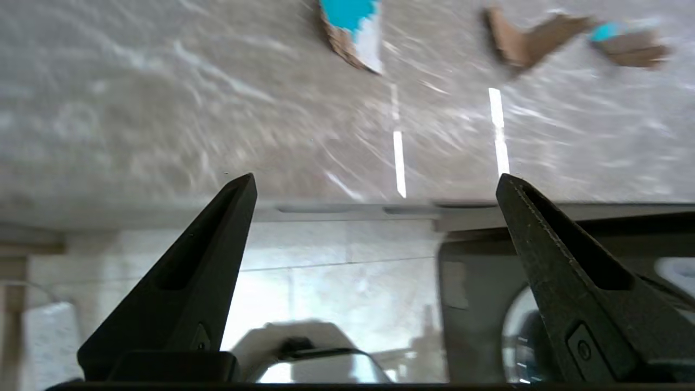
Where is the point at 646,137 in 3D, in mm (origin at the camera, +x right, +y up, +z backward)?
(398, 83, -462)

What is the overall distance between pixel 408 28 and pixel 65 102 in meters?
0.258

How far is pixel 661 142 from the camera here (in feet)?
1.564

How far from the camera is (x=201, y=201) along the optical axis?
0.695 feet

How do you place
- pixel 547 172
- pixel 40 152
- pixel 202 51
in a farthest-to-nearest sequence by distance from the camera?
1. pixel 547 172
2. pixel 202 51
3. pixel 40 152

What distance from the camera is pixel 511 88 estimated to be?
1.174 ft

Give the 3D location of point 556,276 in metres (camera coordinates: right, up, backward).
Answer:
(0.053, -0.020, -0.089)

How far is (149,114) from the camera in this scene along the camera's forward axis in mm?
205

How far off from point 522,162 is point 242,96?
0.269m

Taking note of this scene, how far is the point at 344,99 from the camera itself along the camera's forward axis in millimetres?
267

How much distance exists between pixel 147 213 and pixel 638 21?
0.678m

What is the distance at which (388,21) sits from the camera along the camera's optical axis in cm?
30.1

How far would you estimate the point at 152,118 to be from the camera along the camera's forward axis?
20.6 cm

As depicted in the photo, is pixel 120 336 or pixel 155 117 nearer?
pixel 120 336

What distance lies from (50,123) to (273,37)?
14.4 cm

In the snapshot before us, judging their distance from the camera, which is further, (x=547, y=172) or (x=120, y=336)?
(x=547, y=172)

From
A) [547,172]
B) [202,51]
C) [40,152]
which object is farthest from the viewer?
[547,172]

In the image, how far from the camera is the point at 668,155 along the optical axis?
47.9 centimetres

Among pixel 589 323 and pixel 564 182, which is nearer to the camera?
pixel 589 323

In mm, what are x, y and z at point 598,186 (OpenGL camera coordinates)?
(286, 15, -397)

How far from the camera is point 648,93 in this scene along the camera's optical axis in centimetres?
48.5

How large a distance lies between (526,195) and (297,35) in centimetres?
21.2

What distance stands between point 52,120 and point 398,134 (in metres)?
0.221
